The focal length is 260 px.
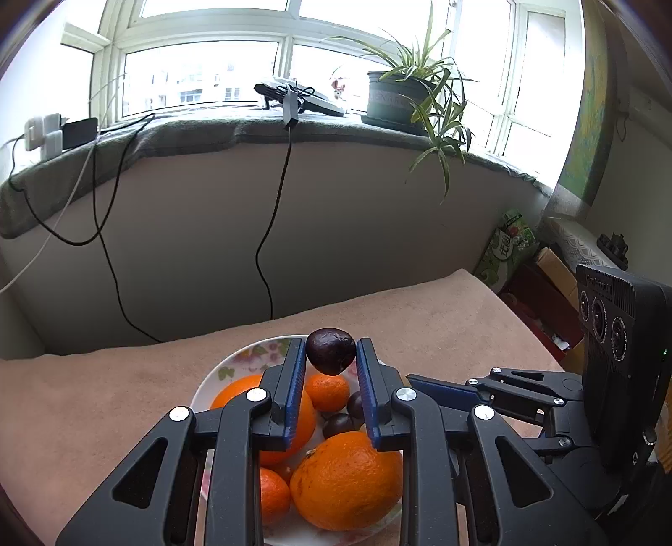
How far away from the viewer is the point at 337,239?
1.402 feet

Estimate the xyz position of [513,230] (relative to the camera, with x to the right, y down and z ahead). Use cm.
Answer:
(54.4, -14.6, 61.8)

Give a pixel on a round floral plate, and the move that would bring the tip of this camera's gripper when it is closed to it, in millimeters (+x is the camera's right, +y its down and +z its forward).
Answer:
[229, 372], offset (-82, 41, 58)

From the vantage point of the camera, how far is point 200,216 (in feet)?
0.975

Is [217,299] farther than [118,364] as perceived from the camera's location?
Yes

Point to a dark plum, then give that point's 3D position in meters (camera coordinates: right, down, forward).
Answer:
(331, 351), at (0.000, 0.032, 0.113)

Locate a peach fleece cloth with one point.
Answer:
(105, 387)

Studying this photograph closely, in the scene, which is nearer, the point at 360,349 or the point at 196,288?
the point at 360,349

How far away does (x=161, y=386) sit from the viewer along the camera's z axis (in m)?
0.187

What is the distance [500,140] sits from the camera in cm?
142.3

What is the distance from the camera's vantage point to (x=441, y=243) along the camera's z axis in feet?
1.902

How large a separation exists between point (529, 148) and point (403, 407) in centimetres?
211.5

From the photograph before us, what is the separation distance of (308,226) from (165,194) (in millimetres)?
214

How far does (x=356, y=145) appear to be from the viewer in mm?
340

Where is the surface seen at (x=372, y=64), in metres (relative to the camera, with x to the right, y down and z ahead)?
(0.198, -1.016, 0.891)

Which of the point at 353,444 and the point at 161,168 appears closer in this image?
the point at 353,444

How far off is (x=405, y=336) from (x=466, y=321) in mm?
105

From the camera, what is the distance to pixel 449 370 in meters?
0.252

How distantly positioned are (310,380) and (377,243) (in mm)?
340

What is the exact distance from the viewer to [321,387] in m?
0.184
